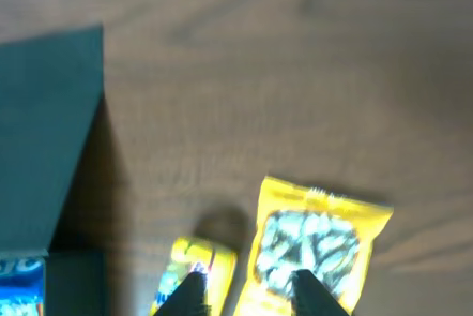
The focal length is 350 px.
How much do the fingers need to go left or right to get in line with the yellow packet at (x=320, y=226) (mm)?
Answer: Right 61 millimeters
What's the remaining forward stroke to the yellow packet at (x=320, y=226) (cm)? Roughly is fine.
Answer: Approx. 17 centimeters
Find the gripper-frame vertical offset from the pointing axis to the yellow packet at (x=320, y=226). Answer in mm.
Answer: Down 90 millimeters
